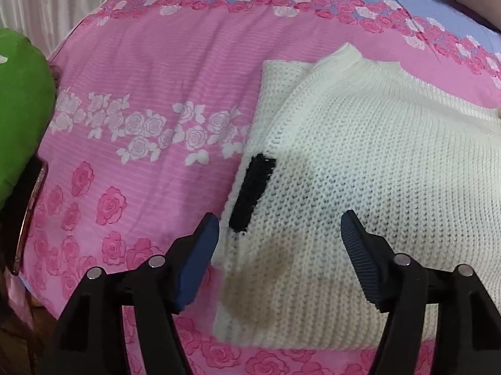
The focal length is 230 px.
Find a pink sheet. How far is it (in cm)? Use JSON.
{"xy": [158, 84], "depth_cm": 22.2}
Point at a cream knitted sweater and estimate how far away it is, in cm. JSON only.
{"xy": [393, 180], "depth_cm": 14.8}
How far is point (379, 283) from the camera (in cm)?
6.7
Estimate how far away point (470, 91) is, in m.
0.24
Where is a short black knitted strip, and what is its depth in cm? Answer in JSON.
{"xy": [250, 192], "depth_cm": 14.0}
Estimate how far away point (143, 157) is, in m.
0.19
